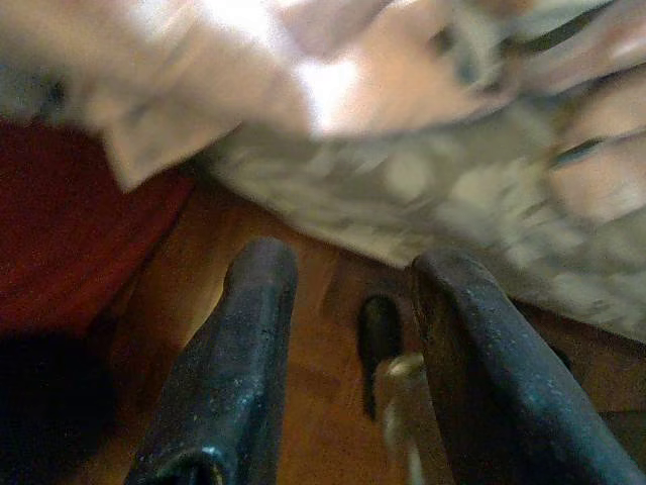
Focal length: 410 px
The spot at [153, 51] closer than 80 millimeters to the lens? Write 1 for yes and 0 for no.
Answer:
0
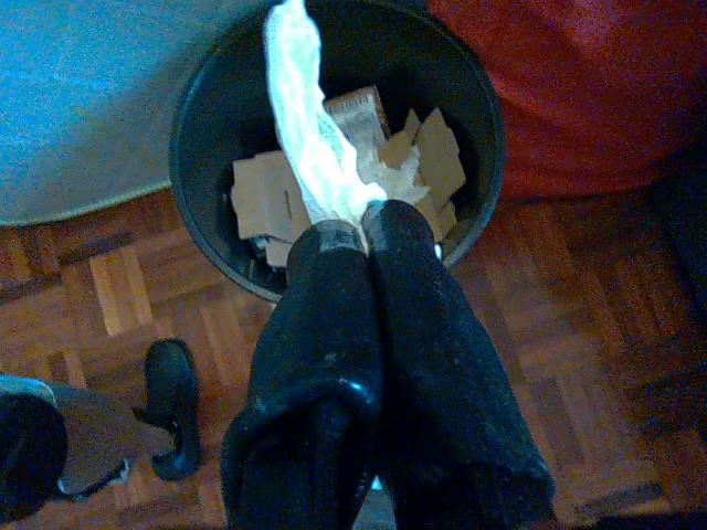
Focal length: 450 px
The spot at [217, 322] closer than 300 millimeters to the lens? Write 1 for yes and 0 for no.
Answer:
0
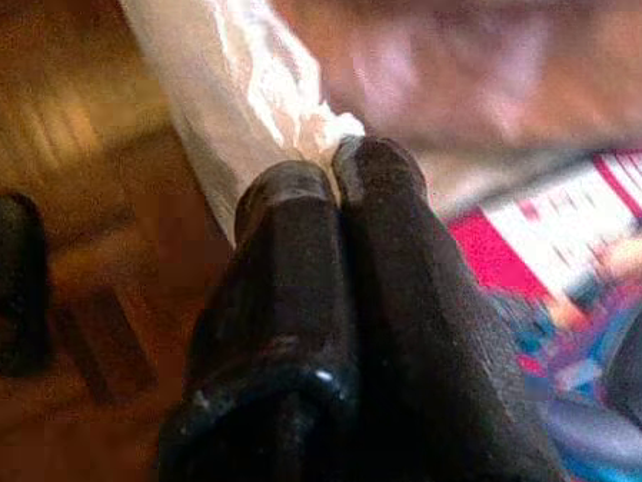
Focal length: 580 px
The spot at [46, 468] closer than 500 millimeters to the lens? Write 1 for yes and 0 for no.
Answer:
0
